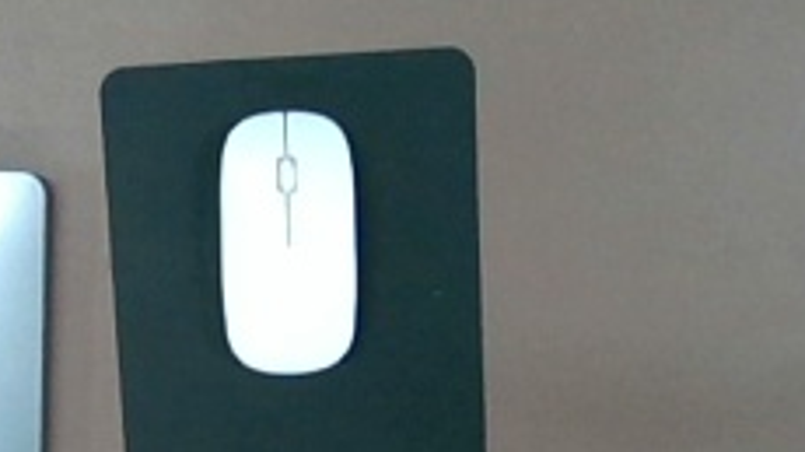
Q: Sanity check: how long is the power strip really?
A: Not found
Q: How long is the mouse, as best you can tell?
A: 4.5 in
